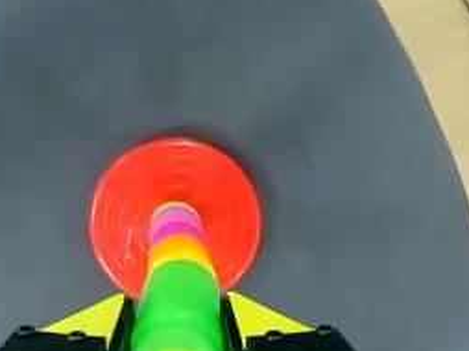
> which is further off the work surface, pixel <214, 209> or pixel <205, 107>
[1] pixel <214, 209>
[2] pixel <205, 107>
1
